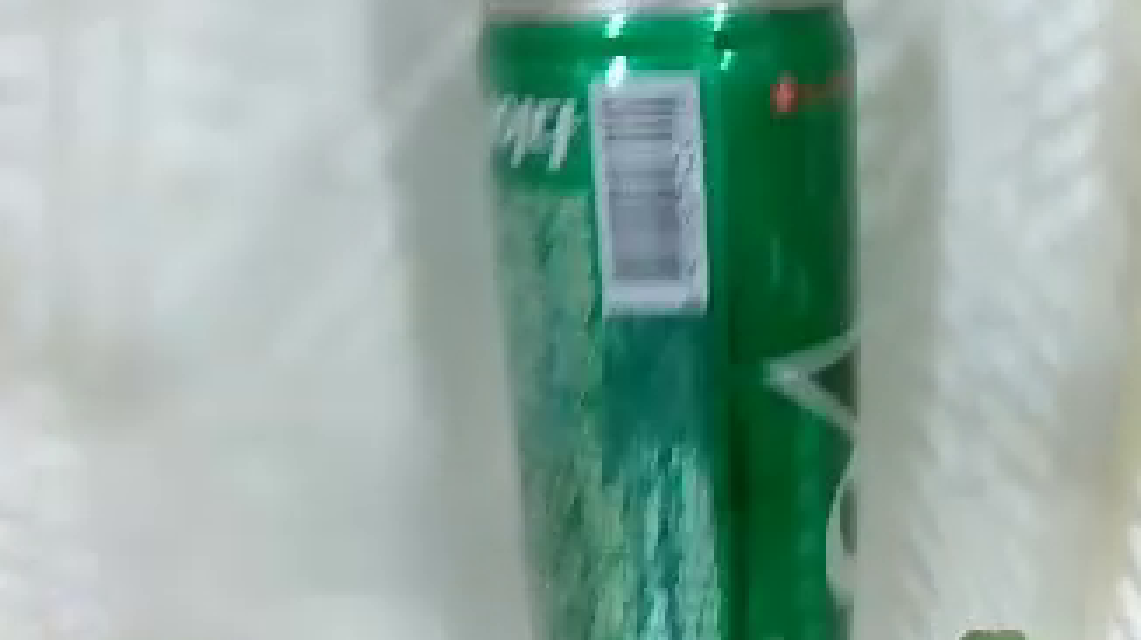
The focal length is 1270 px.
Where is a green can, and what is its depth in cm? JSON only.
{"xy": [677, 124], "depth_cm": 15.0}
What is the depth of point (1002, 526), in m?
0.227
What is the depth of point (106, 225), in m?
0.203
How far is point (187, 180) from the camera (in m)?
0.201
